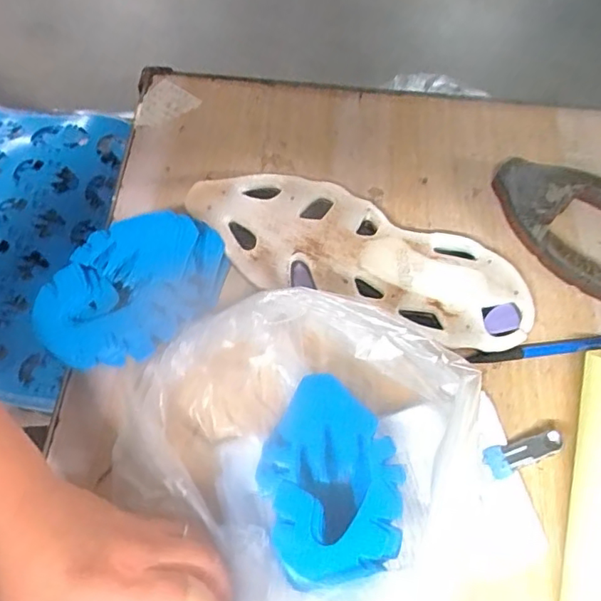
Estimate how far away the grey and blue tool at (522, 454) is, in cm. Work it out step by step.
Edges: (484, 464), (563, 442)
Real size parallel to the image plane ≈ 5.8 cm
Size in the image = √((563 − 484)² + (464 − 442)²) = 82 px
Focal length ≈ 560 px
Distance from the camera = focal length × real size ÷ size in the image = 560 × 5.8 ÷ 82 = 39.6 cm
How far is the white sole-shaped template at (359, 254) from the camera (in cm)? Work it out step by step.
Edges: (184, 200), (534, 310)
Real size parallel to the image plane ≈ 30.2 cm
Size in the image = √((534 − 184)² + (310 − 200)²) = 367 px
Distance from the camera = focal length × real size ÷ size in the image = 560 × 30.2 ÷ 367 = 46.1 cm
